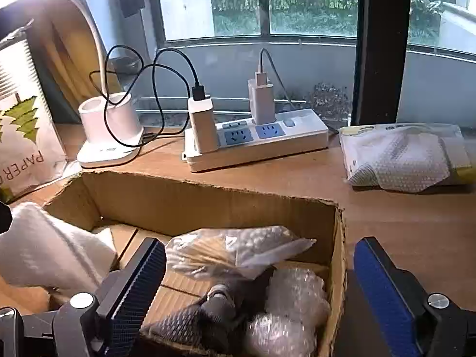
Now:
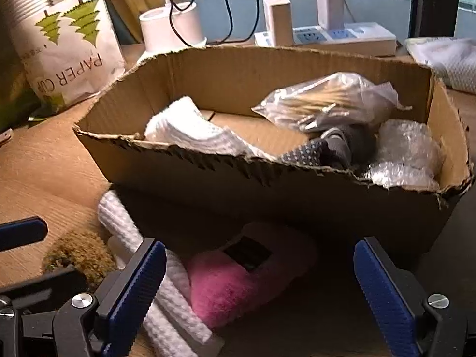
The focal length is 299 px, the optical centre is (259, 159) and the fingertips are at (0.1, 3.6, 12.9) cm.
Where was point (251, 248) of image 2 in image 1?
out of view
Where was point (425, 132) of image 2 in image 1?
[313, 285]
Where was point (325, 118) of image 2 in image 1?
[216, 270]
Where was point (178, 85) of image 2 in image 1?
[104, 200]
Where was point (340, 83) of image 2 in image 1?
[224, 244]
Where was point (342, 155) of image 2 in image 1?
[220, 319]
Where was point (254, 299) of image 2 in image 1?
out of view
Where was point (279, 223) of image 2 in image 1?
out of view
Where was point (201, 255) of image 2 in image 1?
out of view
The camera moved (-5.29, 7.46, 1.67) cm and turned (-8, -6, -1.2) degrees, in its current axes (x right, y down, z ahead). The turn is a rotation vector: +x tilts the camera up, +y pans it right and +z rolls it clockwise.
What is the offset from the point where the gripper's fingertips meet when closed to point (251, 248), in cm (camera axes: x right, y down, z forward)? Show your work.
In image 1: out of view, so can't triangulate
Depth ≈ 14.8 cm
Right of the camera ≈ -0.4 cm
Down from the camera ≈ 4.6 cm
Offset = (right, down, depth) - fingertips = (-0.4, 4.6, 14.8) - (0.1, 3.6, 12.9) = (-0.5, 1.0, 1.9) cm
Between the fingers? no
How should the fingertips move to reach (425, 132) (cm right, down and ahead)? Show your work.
In image 1: (313, 285)
Lens distortion: too large to triangulate
Depth ≈ 17.1 cm
Right of the camera ≈ 10.8 cm
Down from the camera ≈ -1.8 cm
Offset = (right, down, depth) - fingertips = (10.8, -1.8, 17.1) - (0.1, 3.6, 12.9) = (10.7, -5.4, 4.2) cm
Between the fingers? no
